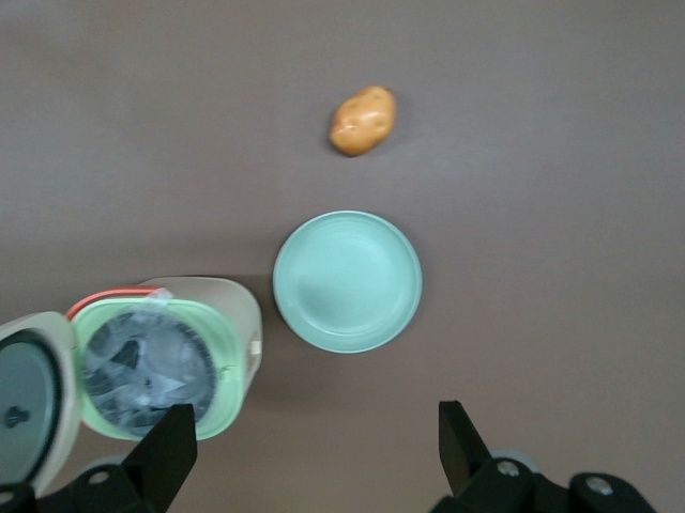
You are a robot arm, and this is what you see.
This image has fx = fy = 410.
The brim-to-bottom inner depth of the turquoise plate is 1.8cm.
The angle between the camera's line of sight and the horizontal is 81 deg.
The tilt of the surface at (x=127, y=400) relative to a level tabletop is 3 deg.
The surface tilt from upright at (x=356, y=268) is 90 deg.
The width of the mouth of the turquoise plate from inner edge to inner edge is 19.0cm.
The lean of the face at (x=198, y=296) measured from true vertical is 2 deg.
